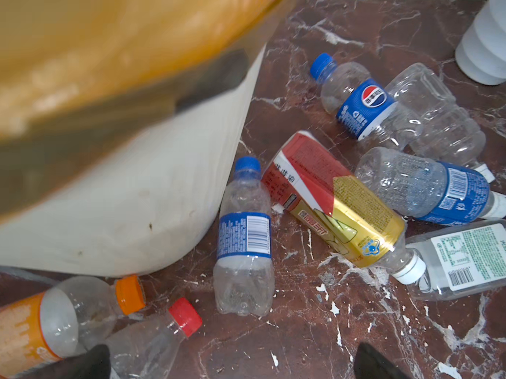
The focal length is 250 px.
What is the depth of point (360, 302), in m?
0.28
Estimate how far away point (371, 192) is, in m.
0.25
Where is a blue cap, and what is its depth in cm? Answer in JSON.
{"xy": [323, 61], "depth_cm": 32.9}
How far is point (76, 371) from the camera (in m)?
0.08
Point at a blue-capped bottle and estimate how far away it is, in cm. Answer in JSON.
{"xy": [243, 273], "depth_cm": 22.0}
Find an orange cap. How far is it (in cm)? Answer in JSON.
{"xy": [127, 287], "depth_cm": 21.8}
